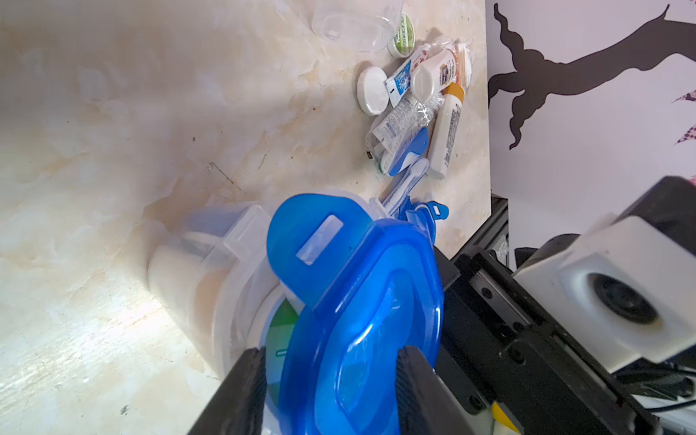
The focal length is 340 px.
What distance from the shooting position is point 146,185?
0.19m

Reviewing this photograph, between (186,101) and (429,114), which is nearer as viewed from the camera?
(186,101)

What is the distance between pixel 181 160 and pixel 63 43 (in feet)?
0.26

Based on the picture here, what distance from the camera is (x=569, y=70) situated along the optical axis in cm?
58.7

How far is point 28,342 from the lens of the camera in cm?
16.5

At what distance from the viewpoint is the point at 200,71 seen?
20.6cm

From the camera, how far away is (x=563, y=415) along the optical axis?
0.17m

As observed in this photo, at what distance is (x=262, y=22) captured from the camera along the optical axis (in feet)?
0.77

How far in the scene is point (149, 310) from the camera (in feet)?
0.68

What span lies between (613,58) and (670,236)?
58.9 cm

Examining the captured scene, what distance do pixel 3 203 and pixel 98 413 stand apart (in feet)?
0.40

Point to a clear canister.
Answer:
(206, 264)

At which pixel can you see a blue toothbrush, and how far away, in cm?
(401, 186), 39.2 cm

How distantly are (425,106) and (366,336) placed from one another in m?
0.34

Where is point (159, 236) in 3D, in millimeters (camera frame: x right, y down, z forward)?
(-117, 10, 204)

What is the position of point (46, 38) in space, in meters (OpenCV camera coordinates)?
(-0.146, -0.081, 0.146)

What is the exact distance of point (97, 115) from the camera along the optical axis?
0.17 metres

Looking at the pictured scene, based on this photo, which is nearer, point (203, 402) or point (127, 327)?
point (127, 327)

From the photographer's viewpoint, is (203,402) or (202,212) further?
(203,402)
